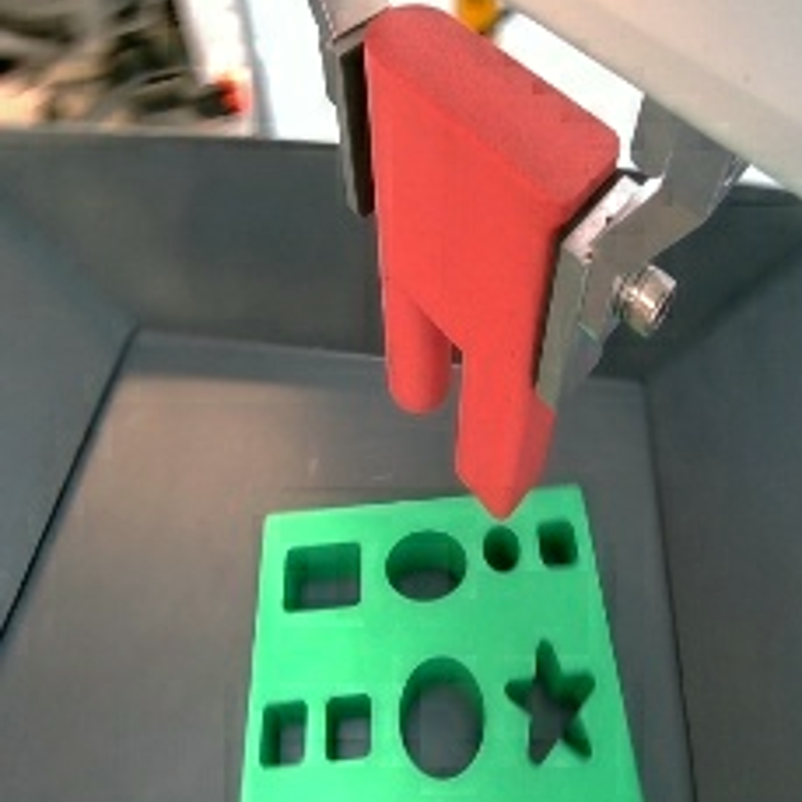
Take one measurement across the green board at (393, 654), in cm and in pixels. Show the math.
True size ~ 22.8 cm
Edges: (253, 654), (611, 654)
Apparent size = 611 - 253 = 358 px
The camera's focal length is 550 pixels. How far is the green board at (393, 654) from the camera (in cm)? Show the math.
Depth = focal length * true size / apparent size = 550 * 22.8 / 358 = 35.0 cm
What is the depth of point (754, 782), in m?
0.33
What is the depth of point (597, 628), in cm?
35.5
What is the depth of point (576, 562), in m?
0.38
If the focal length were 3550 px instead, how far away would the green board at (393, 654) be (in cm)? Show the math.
Depth = focal length * true size / apparent size = 3550 * 22.8 / 358 = 226.1 cm
